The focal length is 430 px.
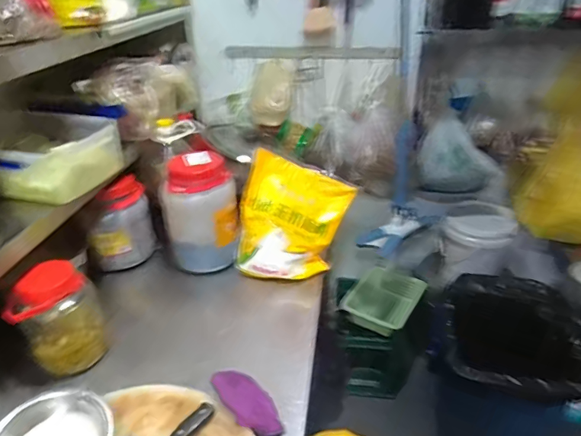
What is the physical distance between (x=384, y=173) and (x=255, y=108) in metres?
0.474

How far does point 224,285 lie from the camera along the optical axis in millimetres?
1118

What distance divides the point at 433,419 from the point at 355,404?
0.263 m

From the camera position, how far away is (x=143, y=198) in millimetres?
1110

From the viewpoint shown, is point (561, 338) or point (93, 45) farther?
point (561, 338)

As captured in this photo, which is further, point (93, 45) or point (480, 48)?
point (480, 48)

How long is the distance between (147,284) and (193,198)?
247 mm

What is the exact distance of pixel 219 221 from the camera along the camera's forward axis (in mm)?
1063

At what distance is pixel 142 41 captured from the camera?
3.693 ft

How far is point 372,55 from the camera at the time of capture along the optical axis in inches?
50.23

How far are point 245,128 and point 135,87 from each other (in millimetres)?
496

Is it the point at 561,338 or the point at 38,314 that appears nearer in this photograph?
the point at 38,314

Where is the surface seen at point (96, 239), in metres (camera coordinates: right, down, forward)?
(-0.465, 0.050, 1.043)

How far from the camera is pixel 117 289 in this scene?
1056 mm

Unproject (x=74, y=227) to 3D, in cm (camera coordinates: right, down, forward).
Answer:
(-53.4, 2.3, 107.6)

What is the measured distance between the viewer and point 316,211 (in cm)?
106.5

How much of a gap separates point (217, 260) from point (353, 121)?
619mm

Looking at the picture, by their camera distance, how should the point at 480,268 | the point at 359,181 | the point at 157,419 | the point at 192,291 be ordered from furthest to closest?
1. the point at 480,268
2. the point at 359,181
3. the point at 192,291
4. the point at 157,419

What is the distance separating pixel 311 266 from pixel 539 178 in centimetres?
75.4

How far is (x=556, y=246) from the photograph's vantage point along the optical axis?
1449 millimetres

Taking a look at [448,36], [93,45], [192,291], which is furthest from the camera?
[448,36]

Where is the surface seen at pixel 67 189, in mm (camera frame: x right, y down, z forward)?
(-414, -53, 807)

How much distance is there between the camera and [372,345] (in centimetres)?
150.1
